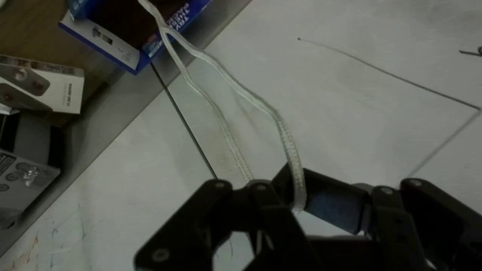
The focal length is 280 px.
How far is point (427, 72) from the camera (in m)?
0.337
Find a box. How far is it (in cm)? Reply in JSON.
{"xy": [40, 85], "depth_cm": 68.8}
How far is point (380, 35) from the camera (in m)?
0.395
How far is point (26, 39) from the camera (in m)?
0.669
